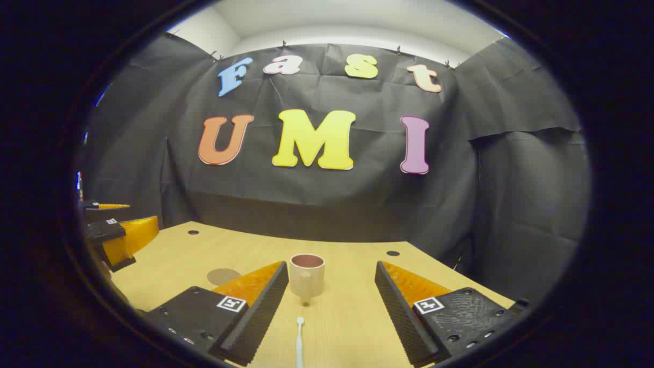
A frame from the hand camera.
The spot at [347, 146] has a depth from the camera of 72.0 cm.
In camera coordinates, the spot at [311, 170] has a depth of 71.5 cm.
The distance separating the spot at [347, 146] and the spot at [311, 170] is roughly 19.2 cm.
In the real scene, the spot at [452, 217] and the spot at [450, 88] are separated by 86.4 cm, point to point.
